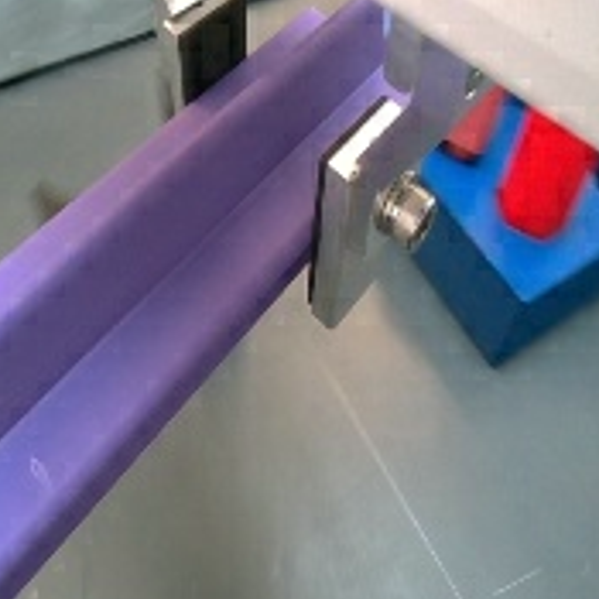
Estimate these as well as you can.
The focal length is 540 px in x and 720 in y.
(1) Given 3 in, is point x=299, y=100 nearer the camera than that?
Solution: No.
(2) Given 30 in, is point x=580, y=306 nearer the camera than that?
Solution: Yes.
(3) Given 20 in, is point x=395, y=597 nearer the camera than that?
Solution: Yes.
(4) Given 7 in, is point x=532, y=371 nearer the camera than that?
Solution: No.
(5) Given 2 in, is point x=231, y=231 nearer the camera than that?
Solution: No.
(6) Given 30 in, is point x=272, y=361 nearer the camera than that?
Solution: Yes.
